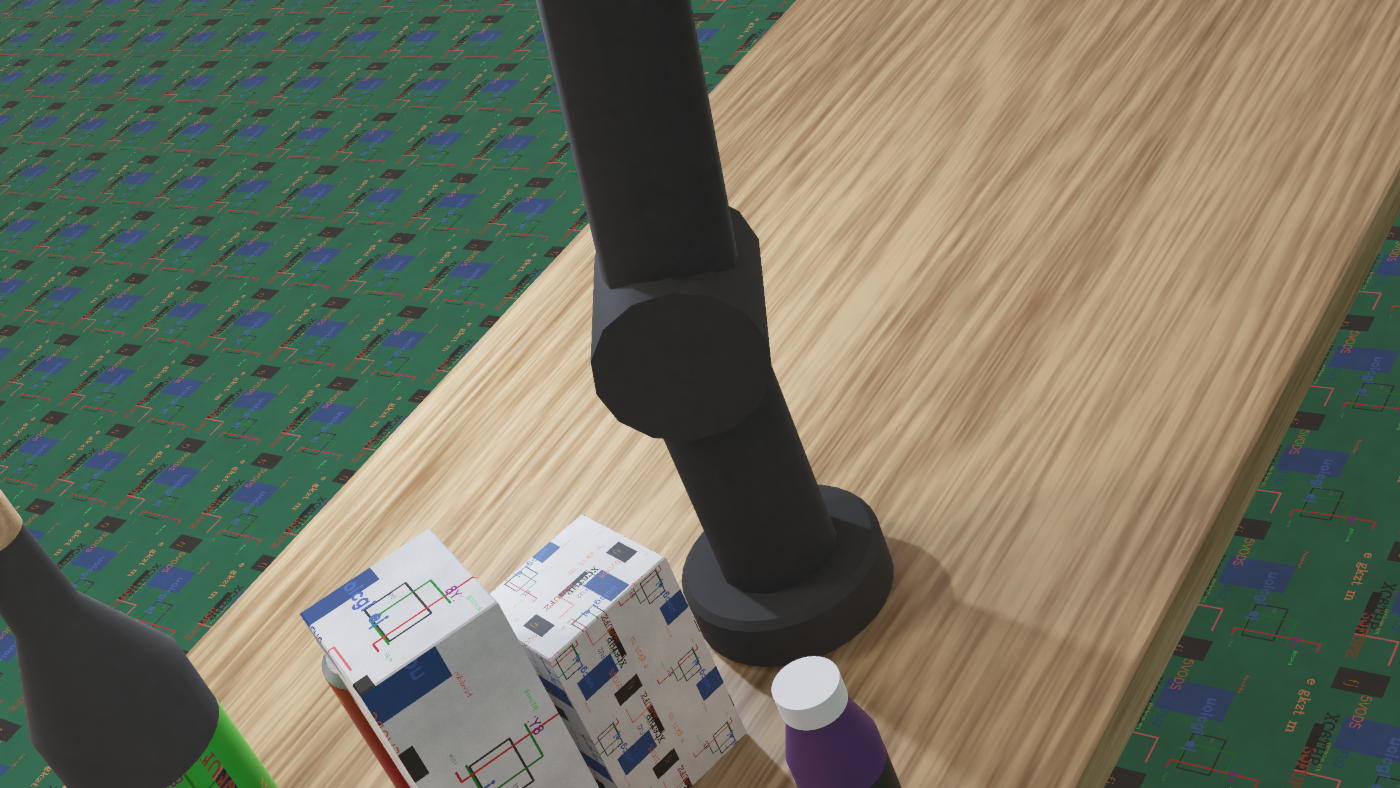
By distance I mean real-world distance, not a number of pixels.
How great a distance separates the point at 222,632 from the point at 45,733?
352mm

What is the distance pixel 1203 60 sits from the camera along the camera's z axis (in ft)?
4.323

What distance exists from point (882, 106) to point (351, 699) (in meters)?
0.713

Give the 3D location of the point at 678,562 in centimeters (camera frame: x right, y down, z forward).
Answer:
(-1.2, 9.8, 107.8)

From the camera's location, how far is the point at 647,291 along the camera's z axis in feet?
2.809

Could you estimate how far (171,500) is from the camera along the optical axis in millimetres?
2505

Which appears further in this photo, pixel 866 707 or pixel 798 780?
pixel 866 707

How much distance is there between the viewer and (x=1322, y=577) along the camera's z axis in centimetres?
174.1

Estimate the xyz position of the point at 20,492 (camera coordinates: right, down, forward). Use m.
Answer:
(-0.971, 0.141, 2.653)

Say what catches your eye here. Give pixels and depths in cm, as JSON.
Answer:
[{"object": "bottle", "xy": [828, 730], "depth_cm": 78.2}]

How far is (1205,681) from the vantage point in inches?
66.55

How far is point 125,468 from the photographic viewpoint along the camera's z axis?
2.610 m

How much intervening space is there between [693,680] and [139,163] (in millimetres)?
2800

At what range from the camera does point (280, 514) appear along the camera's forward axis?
2.393 metres

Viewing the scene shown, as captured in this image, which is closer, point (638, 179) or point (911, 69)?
point (638, 179)

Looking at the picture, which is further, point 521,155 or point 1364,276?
point 521,155

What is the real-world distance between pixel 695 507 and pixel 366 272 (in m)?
1.949

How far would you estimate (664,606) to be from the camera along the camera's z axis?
89.0 cm
